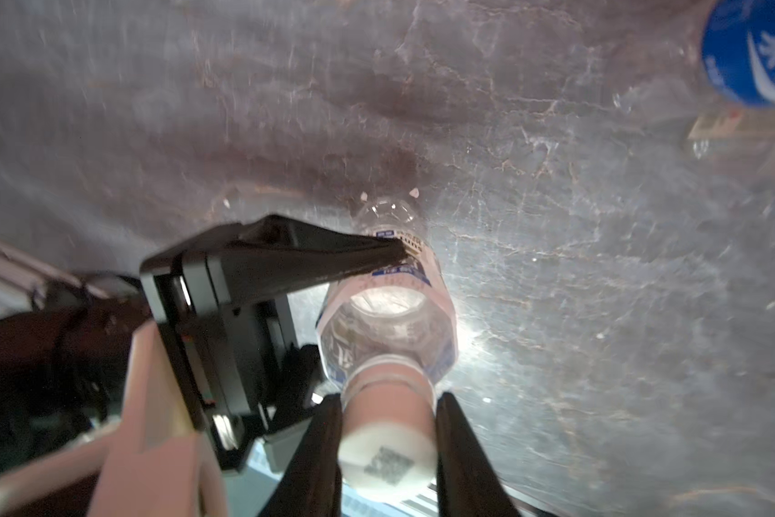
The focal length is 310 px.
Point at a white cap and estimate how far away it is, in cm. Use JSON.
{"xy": [388, 451], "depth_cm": 8.0}
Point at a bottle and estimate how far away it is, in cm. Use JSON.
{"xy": [391, 373], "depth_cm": 9.1}
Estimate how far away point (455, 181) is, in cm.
28.1
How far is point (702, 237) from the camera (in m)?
0.27
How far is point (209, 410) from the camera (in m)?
0.13
